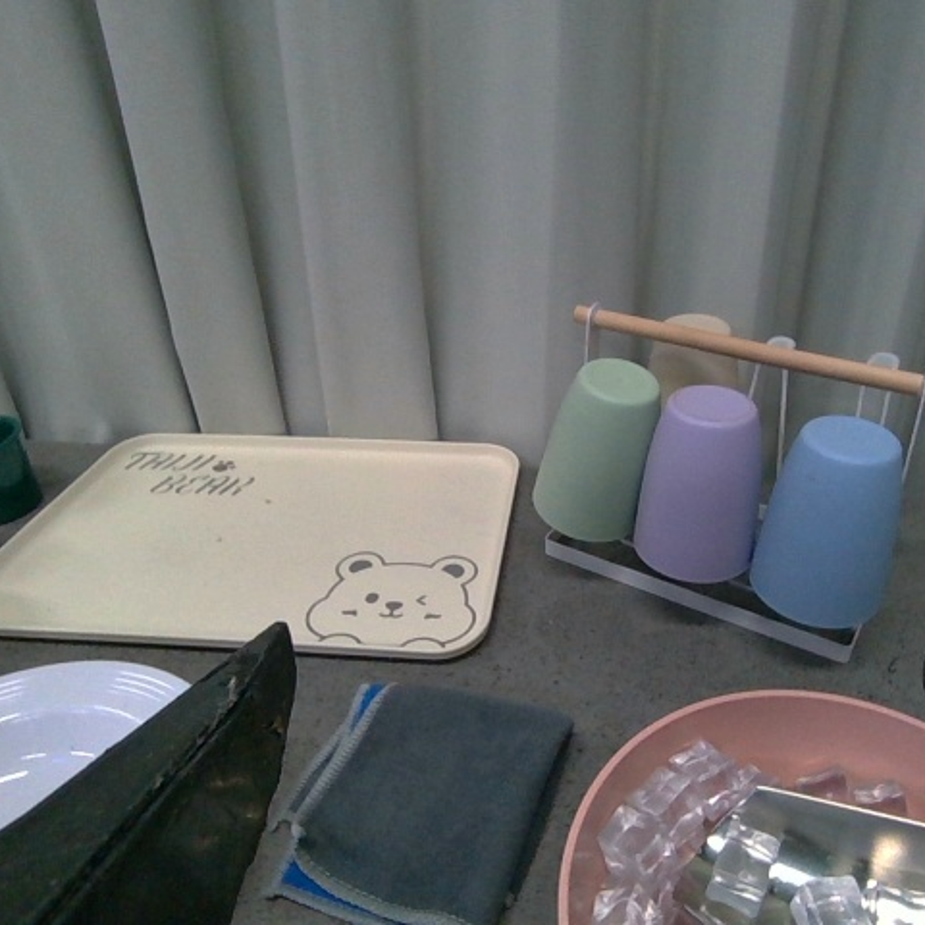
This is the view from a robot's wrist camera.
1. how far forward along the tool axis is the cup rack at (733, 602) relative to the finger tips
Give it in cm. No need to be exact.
Around 33 centimetres
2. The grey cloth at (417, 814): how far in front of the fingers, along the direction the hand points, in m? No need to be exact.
Around 0.17 metres
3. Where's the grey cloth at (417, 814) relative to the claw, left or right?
Left
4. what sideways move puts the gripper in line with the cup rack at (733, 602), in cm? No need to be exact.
13 centimetres right
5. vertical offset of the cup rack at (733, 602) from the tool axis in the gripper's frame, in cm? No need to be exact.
27 centimetres down
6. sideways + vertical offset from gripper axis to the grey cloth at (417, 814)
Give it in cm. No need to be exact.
6 centimetres left, 27 centimetres down
